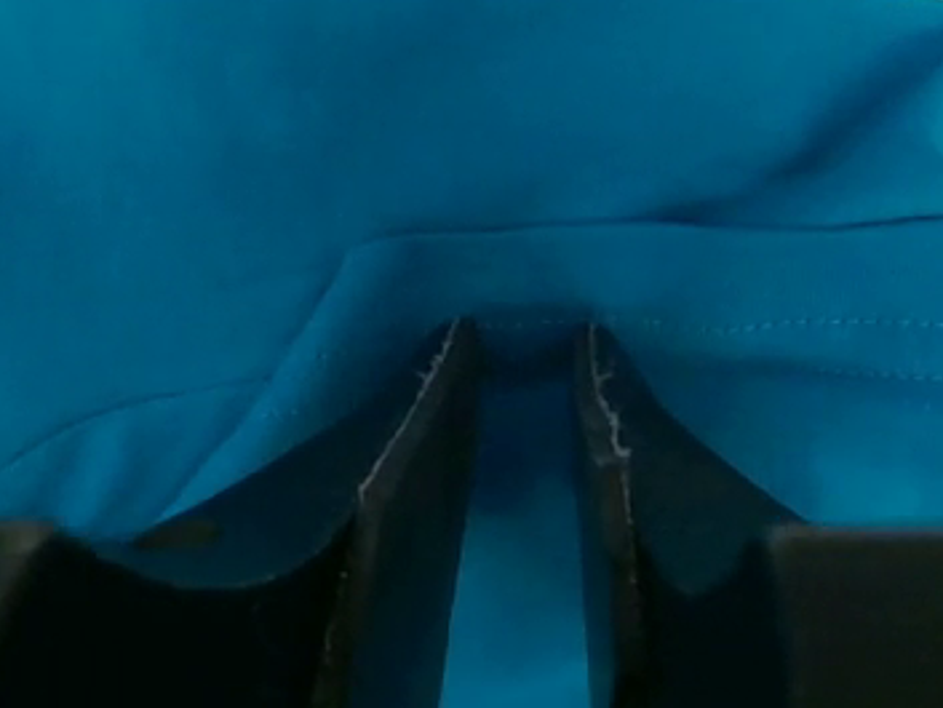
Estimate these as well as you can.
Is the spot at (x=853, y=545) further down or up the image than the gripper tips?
down
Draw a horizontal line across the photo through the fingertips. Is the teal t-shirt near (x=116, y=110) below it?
no
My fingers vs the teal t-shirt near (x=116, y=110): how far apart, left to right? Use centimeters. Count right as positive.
-5.2
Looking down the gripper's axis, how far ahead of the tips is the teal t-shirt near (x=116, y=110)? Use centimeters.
1.5
